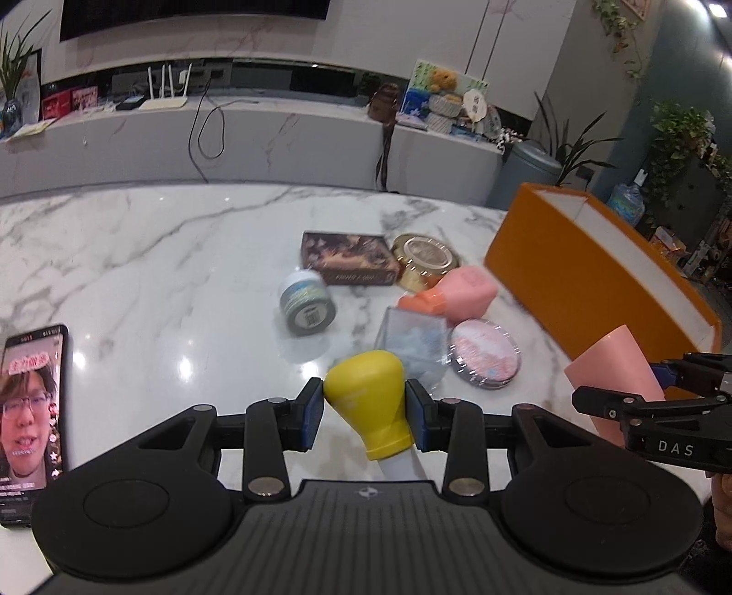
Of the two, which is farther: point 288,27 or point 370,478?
point 288,27

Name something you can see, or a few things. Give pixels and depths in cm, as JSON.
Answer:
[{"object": "dark box", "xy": [350, 259], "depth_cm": 31.5}, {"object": "marble table", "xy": [137, 256], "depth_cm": 28.6}, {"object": "round pink compact", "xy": [485, 359], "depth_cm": 27.6}, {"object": "orange box", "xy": [595, 275], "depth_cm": 28.0}, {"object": "grey jar", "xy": [307, 307], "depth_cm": 24.8}, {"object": "gold tin", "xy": [423, 259], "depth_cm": 33.5}]

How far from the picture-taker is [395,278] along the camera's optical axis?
1.086 feet

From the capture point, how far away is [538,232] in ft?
1.081

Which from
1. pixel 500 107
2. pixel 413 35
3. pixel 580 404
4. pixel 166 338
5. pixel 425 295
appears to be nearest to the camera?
pixel 580 404

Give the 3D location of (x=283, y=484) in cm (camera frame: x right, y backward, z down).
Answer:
(-1.7, -6.1, 3.7)

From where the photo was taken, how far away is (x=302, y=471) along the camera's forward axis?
191mm

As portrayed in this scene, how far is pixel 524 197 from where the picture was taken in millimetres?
333

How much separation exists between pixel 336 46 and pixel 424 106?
48.8 centimetres

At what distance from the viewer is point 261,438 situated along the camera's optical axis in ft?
0.261

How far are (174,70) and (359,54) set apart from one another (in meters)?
0.797

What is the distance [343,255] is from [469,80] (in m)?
1.494

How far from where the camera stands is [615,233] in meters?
0.410

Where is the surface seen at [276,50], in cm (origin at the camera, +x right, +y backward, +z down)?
(-38.2, -109.8, -106.9)

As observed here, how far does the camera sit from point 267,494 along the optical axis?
0.058m

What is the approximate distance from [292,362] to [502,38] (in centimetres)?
174.2

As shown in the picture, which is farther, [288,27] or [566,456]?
[288,27]

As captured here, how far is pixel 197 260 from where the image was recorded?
30.1 cm
